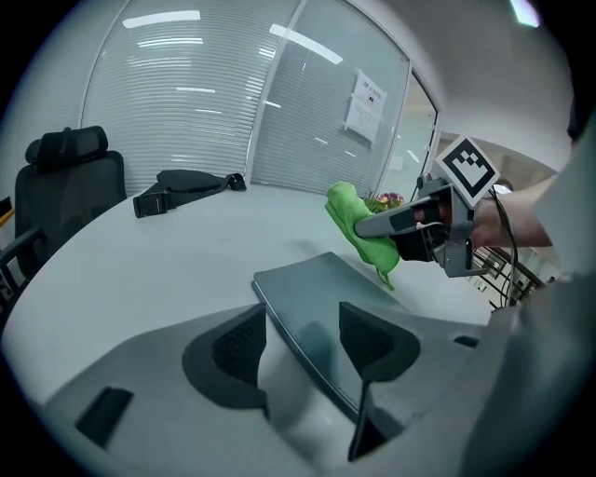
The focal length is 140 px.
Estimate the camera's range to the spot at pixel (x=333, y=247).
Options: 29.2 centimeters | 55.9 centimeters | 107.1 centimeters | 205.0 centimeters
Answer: 29.2 centimeters
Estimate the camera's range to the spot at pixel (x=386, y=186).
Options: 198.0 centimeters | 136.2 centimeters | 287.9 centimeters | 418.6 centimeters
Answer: 136.2 centimeters
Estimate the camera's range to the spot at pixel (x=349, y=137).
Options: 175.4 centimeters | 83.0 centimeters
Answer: 83.0 centimeters
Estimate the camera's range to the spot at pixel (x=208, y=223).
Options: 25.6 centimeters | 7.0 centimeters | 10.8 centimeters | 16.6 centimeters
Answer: 25.6 centimeters
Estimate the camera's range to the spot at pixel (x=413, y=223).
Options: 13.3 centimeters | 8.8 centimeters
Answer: 13.3 centimeters
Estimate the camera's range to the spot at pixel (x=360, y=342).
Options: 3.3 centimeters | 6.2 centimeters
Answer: 6.2 centimeters
